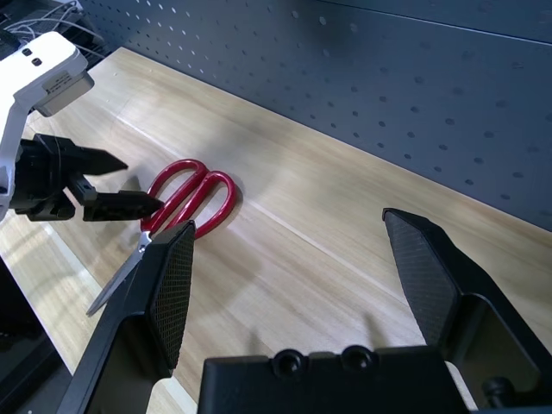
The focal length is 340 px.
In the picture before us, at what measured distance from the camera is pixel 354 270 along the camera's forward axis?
0.251 m

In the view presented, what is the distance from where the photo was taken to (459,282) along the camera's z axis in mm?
80

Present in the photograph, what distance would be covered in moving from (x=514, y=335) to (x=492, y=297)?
1.0 centimetres

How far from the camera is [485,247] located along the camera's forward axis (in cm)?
24.2

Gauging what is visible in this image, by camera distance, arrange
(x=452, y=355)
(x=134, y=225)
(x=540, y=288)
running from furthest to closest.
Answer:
(x=134, y=225)
(x=540, y=288)
(x=452, y=355)

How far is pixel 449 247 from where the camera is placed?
0.303ft

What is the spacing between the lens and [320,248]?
0.267 meters

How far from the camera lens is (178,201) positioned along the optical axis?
322 millimetres

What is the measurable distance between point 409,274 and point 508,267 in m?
0.175

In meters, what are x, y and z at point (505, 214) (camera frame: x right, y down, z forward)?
(0.176, 0.005, 0.253)

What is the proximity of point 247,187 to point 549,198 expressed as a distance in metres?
0.229

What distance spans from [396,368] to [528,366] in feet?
0.084

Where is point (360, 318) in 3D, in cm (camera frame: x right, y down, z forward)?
(6.0, 7.6, 23.1)

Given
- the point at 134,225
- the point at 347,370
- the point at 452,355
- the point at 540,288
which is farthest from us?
the point at 134,225

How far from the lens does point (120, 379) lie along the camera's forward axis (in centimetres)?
7.4

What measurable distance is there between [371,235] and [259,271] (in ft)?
0.301

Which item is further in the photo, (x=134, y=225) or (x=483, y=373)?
(x=134, y=225)

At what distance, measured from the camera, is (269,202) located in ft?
0.984

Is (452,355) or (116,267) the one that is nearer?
(452,355)

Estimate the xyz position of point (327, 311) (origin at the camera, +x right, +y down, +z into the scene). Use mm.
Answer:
(39, 74, 238)

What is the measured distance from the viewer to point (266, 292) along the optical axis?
10.05 inches

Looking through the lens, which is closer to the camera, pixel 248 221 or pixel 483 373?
pixel 483 373

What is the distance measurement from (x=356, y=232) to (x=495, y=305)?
194mm
